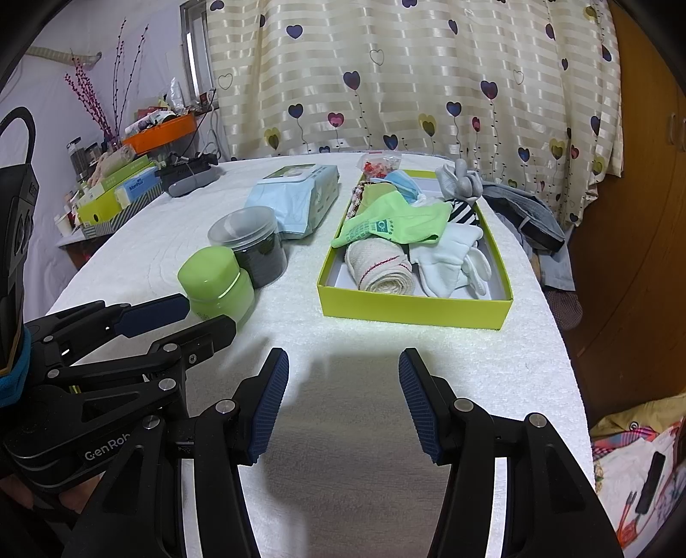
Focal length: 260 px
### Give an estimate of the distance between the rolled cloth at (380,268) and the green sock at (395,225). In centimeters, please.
Looks like 4.9cm.

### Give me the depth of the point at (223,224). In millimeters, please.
About 245mm from the camera.

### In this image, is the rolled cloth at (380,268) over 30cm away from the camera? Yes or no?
No

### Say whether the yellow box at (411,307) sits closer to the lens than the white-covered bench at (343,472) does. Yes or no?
No

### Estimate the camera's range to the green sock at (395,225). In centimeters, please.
The depth is 21.2cm.

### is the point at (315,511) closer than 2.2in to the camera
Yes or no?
No

